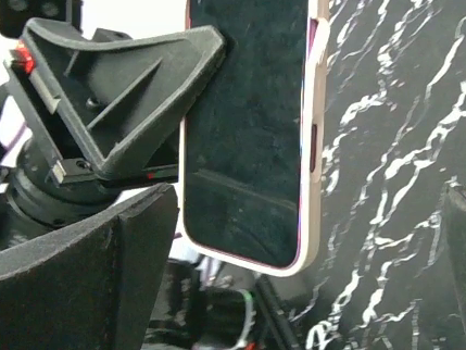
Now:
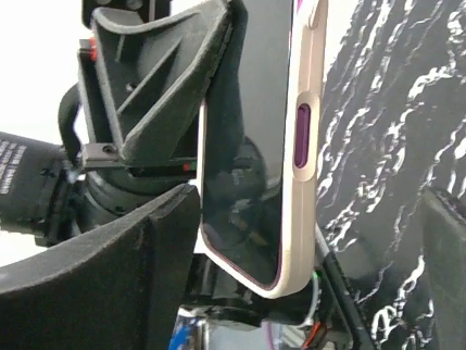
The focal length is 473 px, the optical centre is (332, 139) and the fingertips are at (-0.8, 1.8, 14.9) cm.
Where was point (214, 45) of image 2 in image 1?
[207, 69]
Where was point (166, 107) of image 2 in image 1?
[155, 123]
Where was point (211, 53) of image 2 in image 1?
[203, 77]
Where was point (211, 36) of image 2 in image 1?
[206, 62]
